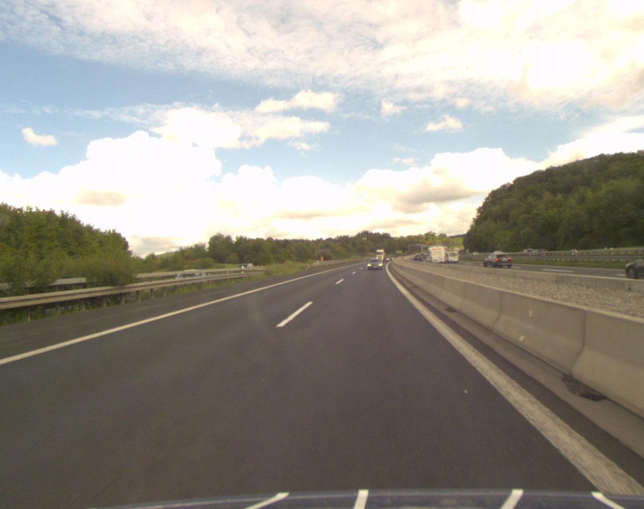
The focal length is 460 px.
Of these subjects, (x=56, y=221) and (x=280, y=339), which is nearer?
(x=280, y=339)

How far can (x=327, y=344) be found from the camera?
9.02 meters

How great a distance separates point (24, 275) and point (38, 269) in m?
1.19

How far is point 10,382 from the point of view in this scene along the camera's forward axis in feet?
23.5

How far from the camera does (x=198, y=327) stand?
12069mm

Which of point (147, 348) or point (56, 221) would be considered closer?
point (147, 348)

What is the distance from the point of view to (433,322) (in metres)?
11.3

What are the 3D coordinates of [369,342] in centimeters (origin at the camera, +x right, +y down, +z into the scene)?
(99, 172, 883)

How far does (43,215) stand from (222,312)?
199ft

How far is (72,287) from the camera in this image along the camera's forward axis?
16951 millimetres

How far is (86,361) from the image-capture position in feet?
27.8

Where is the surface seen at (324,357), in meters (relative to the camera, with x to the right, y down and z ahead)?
(0.10, 1.74, 7.68)

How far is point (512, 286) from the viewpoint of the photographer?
1294cm

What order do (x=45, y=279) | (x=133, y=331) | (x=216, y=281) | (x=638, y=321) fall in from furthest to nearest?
(x=216, y=281), (x=45, y=279), (x=133, y=331), (x=638, y=321)

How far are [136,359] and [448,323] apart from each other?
22.9ft

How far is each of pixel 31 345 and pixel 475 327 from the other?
972 centimetres

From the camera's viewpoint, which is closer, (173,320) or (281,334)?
(281,334)

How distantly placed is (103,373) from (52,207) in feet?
245

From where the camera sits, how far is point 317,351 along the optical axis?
834cm

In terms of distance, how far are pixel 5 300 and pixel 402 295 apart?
531 inches

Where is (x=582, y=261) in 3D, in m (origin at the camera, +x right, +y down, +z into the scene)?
(25.52, 0.66, 41.99)

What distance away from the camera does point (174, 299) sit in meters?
21.0

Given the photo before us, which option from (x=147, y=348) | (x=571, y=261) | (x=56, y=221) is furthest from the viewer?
(x=56, y=221)
